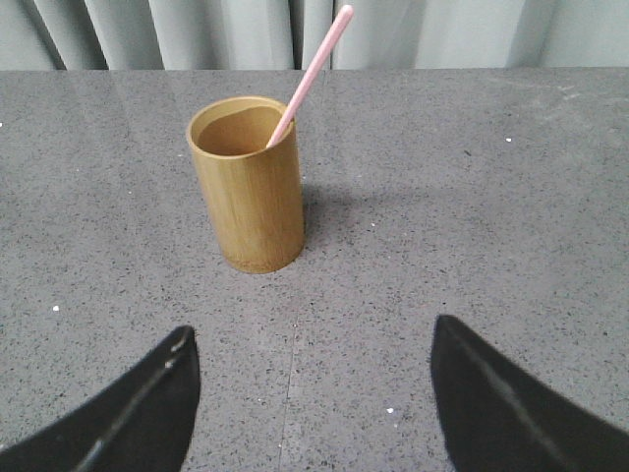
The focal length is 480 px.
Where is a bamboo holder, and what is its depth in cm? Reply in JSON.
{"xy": [248, 179], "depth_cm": 34.5}
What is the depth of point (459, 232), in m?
0.45
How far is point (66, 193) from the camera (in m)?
0.52
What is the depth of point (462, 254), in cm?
43.3
